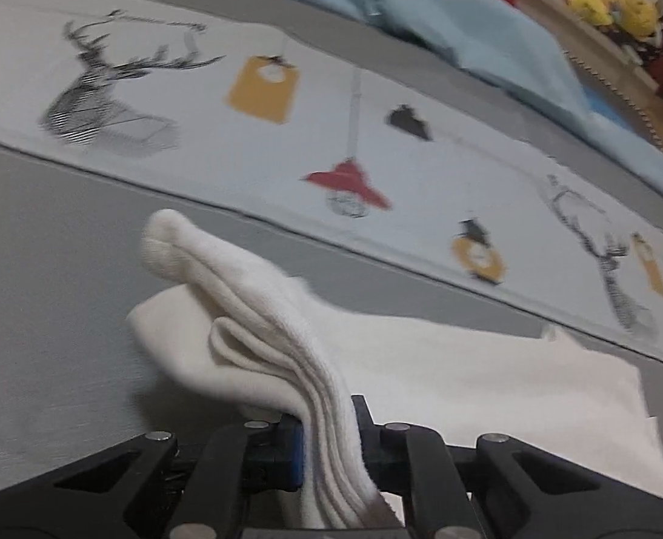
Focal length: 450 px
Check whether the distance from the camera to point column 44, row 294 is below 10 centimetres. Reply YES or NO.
NO
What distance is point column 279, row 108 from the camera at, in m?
0.44 metres
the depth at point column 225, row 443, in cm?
9 centimetres
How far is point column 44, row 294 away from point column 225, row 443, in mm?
218 millimetres
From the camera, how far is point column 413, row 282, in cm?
37 centimetres
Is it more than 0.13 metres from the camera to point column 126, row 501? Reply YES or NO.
NO
